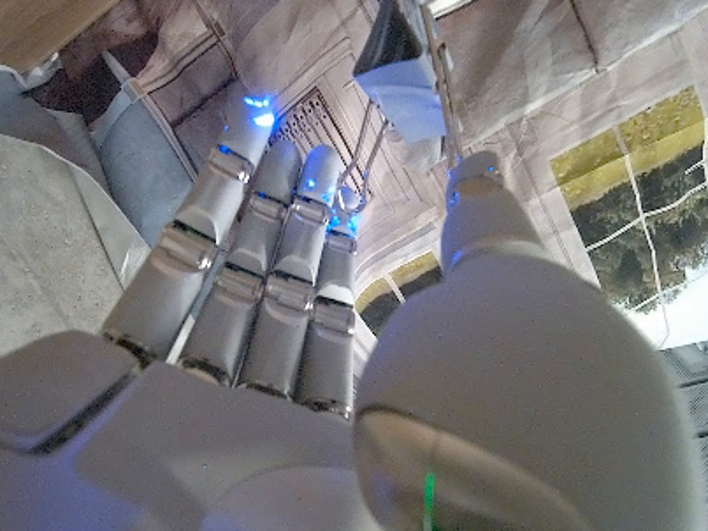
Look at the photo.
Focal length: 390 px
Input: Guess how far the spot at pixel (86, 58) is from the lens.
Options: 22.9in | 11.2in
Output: 22.9in
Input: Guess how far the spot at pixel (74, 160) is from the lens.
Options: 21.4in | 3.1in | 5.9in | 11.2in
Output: 21.4in
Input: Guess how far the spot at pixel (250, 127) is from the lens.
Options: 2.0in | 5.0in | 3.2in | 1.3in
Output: 5.0in
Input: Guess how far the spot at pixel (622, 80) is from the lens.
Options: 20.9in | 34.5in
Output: 20.9in
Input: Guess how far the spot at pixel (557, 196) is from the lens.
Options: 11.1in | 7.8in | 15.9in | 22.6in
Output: 22.6in
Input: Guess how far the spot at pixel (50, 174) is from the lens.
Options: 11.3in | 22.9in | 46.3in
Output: 22.9in
